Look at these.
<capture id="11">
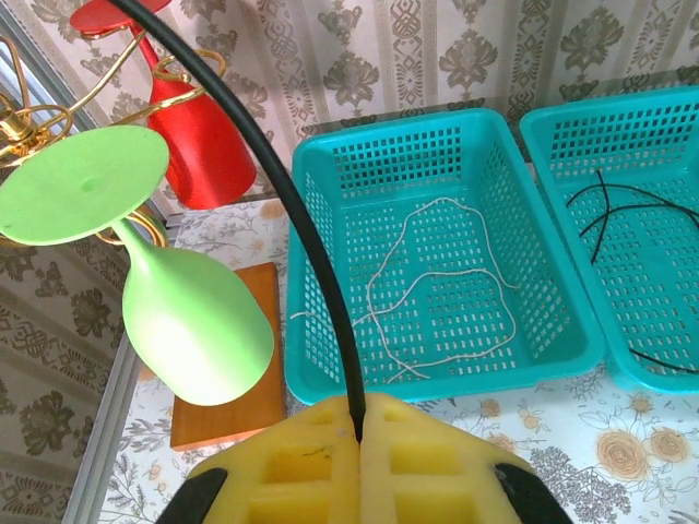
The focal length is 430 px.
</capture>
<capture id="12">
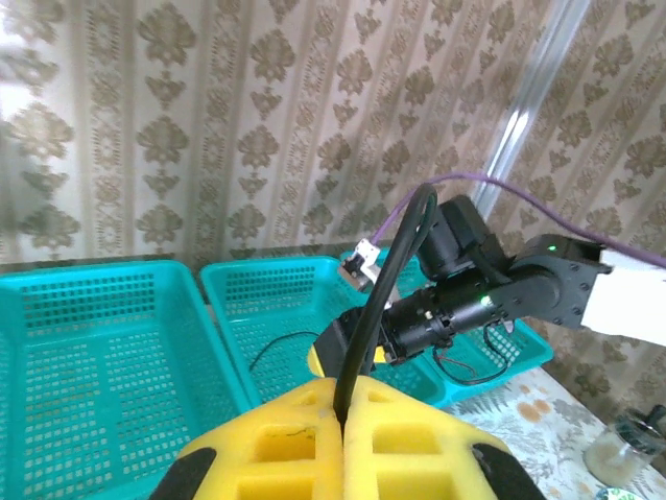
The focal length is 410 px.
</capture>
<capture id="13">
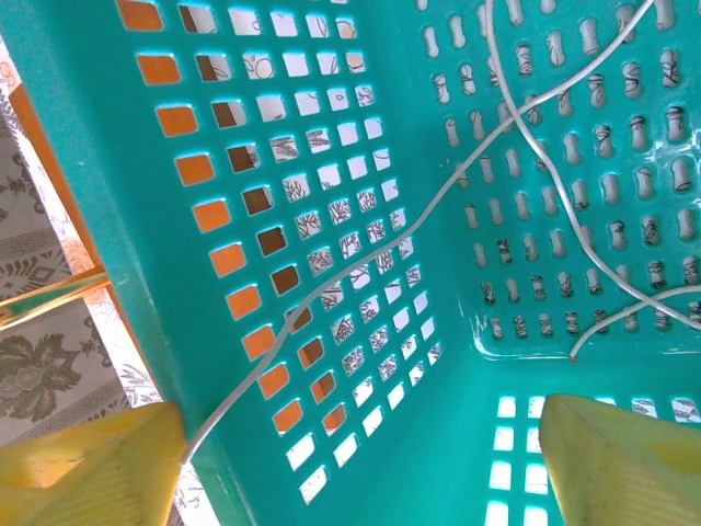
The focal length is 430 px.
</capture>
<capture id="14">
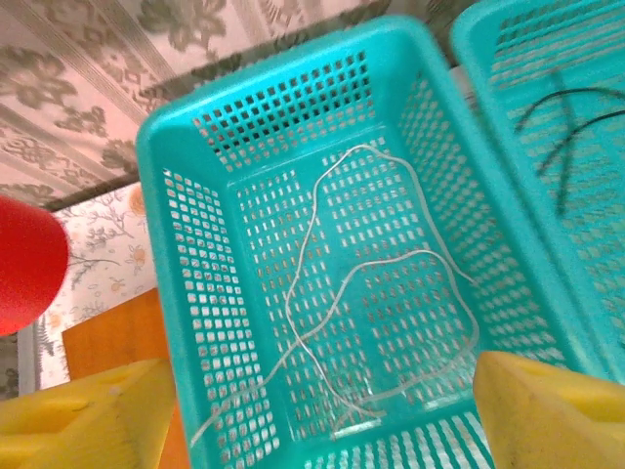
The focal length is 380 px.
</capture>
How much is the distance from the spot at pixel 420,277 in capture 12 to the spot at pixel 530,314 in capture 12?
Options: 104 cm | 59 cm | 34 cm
59 cm
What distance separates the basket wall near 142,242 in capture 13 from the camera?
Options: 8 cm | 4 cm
8 cm
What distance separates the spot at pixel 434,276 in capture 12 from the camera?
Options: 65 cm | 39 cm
39 cm
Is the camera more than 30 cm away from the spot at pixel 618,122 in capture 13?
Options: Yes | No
No
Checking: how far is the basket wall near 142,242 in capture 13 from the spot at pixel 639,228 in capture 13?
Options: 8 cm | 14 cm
14 cm
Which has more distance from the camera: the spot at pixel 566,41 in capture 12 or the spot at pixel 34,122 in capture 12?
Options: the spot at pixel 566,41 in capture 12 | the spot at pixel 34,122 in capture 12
the spot at pixel 566,41 in capture 12
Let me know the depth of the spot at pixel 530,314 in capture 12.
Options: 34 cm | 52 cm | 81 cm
34 cm
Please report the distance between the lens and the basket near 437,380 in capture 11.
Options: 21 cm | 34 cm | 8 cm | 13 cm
34 cm
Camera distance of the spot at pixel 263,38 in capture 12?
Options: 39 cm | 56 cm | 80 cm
56 cm
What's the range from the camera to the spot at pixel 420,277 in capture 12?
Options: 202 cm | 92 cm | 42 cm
92 cm
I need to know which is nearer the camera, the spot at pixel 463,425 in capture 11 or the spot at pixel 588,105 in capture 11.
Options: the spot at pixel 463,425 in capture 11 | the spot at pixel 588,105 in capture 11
the spot at pixel 463,425 in capture 11
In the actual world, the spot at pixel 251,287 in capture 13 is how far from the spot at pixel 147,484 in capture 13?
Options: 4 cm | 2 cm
4 cm
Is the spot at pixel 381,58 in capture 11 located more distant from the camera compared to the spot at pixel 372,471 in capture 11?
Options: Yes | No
Yes
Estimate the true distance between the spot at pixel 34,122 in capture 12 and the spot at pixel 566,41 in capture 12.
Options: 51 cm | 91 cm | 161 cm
91 cm
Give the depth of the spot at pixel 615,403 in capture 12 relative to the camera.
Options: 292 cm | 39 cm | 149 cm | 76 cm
76 cm
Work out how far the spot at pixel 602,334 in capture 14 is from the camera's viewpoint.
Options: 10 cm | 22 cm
22 cm
